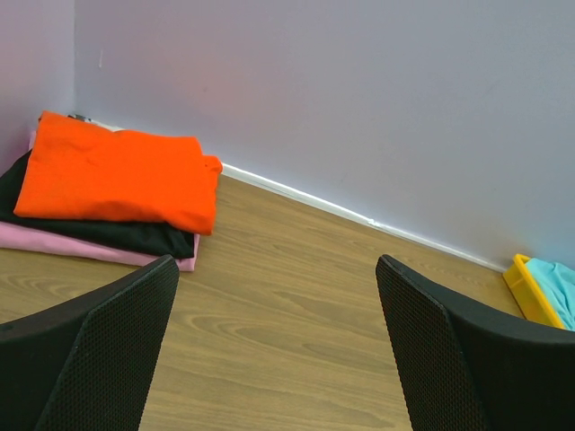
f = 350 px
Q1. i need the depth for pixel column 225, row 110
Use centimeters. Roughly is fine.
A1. 63 cm

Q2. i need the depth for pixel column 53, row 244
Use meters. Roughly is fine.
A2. 0.42 m

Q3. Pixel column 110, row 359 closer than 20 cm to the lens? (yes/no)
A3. yes

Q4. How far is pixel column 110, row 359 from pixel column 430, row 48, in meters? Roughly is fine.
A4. 0.61 m

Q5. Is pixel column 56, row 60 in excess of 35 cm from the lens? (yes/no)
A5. yes

